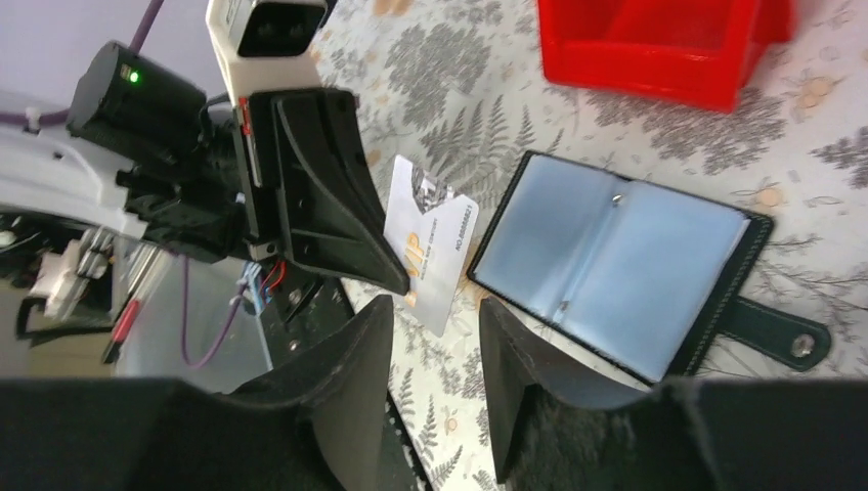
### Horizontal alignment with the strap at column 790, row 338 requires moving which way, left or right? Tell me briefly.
Right, no doubt.

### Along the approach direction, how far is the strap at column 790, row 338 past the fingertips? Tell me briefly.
1.6 cm from the fingertips.

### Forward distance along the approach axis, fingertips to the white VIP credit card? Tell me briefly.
6.7 cm along the approach axis.

